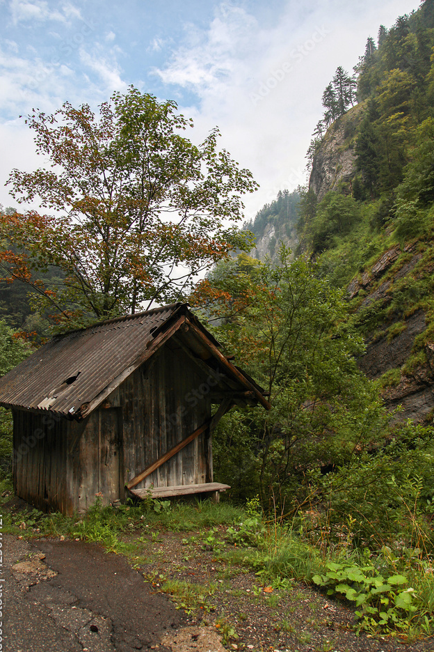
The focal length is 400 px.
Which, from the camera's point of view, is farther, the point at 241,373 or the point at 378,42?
the point at 378,42

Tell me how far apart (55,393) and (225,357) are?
3064 millimetres

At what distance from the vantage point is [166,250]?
13.2 m

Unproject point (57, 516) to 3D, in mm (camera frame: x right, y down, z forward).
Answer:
(-2645, 3148, 6566)

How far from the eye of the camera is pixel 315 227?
122 ft

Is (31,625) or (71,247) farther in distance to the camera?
(71,247)

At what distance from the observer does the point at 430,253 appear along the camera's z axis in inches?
689

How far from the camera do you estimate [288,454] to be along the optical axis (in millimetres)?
9405

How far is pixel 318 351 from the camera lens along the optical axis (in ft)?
29.7

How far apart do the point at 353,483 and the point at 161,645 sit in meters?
4.94

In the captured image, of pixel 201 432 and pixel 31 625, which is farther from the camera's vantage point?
pixel 201 432

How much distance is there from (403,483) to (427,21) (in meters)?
69.0

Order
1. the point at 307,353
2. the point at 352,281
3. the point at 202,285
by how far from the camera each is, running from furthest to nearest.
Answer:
the point at 352,281, the point at 202,285, the point at 307,353

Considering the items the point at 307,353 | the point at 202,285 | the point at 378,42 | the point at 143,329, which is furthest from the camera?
the point at 378,42

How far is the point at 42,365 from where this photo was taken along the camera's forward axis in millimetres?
9245

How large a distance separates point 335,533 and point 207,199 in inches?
430

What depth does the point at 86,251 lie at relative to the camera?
12.8m

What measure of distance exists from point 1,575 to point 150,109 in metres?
13.0

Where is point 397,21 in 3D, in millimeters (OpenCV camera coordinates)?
(23272, -39182, 50700)

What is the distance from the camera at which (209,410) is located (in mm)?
8374

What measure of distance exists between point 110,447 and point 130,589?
298 cm

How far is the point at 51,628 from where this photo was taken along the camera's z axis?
11.4 feet

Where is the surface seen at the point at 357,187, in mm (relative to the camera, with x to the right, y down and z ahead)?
(13362, -13186, 37665)
